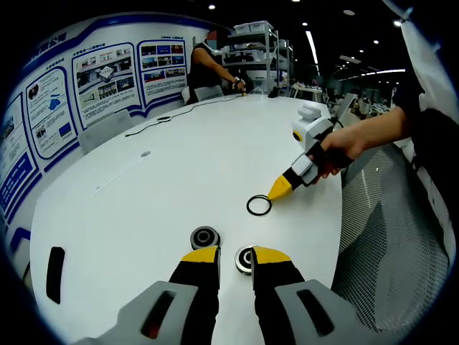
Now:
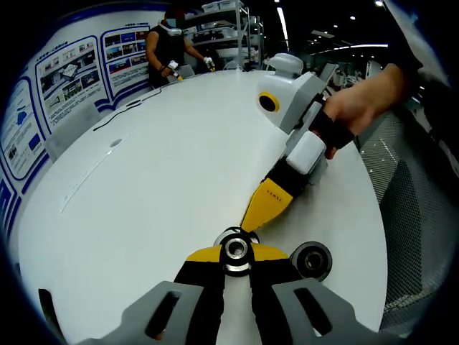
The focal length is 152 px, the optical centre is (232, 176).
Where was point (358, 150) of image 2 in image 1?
[342, 184]
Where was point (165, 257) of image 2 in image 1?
[166, 236]
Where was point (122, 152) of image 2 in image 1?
[150, 163]
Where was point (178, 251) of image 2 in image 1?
[175, 234]
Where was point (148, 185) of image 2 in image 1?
[166, 191]
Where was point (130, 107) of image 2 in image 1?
[160, 121]
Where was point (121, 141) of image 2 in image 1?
[150, 154]
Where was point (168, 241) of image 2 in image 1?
[171, 227]
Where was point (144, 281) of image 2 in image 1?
[149, 248]
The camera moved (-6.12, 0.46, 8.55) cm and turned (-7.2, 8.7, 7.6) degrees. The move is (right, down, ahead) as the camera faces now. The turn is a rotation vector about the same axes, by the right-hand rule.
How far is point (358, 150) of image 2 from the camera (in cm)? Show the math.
Same point in image 1: (342, 184)
Lens distortion: too large to triangulate
Estimated depth ≈ 24.7 cm
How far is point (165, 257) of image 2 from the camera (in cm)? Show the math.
Same point in image 1: (166, 236)
Lens distortion: too large to triangulate
Estimated depth ≈ 13.2 cm
